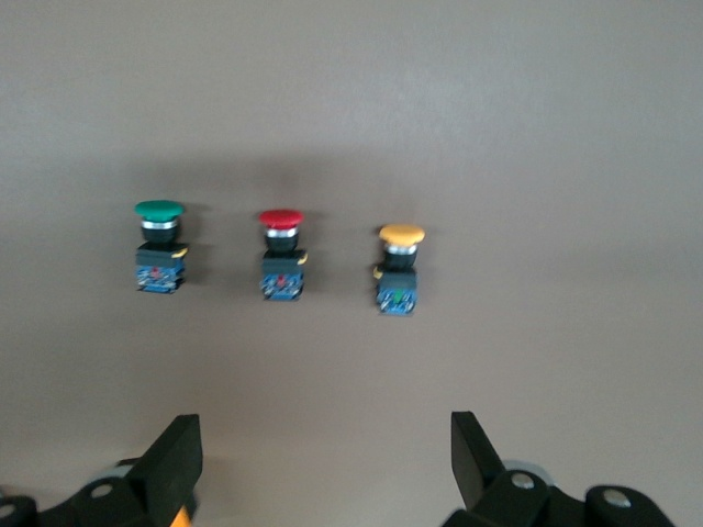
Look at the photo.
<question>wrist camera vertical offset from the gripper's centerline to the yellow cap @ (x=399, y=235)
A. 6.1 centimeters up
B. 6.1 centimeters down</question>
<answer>A.</answer>
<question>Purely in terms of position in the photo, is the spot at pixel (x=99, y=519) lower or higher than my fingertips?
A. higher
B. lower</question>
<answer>B.</answer>
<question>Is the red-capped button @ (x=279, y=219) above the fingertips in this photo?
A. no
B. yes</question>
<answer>B.</answer>
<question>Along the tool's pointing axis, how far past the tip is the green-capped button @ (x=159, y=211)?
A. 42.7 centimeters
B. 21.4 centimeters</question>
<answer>B.</answer>
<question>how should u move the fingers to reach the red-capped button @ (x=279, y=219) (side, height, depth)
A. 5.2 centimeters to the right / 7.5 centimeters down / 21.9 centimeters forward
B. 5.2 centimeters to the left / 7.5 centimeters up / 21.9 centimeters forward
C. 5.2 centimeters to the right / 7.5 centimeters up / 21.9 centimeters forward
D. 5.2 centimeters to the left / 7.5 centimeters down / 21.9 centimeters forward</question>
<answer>B.</answer>
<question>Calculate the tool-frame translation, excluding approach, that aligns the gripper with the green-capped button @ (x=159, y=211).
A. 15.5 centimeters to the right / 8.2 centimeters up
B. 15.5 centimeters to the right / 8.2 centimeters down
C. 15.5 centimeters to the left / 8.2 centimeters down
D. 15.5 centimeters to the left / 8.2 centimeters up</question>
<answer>D.</answer>
